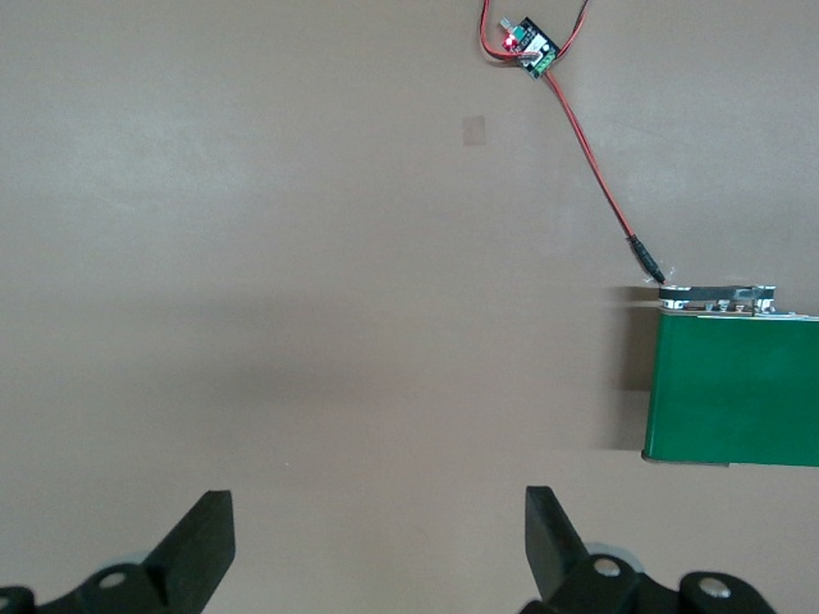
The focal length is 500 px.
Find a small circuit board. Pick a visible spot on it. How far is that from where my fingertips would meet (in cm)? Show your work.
Where the fingertips would meet: pixel (382, 500), depth: about 16.4 cm
Small circuit board: pixel (525, 37), depth: about 48.9 cm
Forward = object depth - fingertip depth = 48.9 - 16.4 = 32.5 cm
Right of the fingertips: about 12.1 cm
Down from the fingertips: about -33.5 cm
Total distance = sqrt(forward^2 + right^2 + down^2) = sqrt(32.5^2 + 12.1^2 + (-33.5)^2) = 48.2 cm
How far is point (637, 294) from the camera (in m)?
0.535
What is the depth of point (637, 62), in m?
0.493
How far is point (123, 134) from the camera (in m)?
0.535
